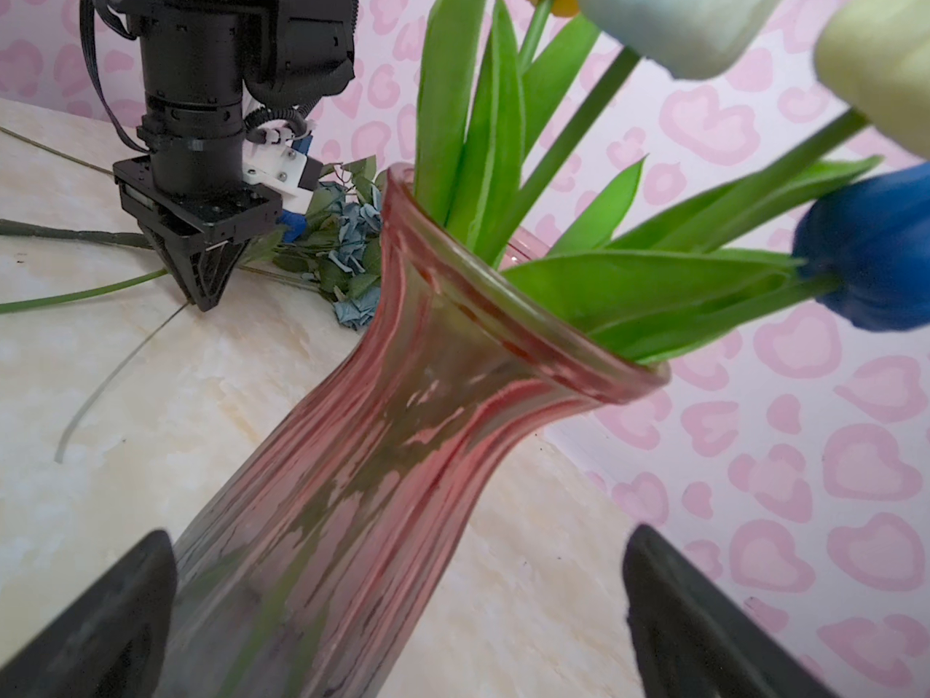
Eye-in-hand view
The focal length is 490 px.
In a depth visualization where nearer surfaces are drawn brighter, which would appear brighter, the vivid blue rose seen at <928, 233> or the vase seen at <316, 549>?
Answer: the vivid blue rose
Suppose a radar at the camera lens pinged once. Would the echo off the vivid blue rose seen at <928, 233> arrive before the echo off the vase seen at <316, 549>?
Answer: yes
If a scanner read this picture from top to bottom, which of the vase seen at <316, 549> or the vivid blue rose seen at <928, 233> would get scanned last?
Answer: the vase
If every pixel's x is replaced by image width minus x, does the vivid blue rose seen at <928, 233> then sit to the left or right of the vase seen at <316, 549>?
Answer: left
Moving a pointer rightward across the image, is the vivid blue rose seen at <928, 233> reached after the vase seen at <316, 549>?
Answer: yes
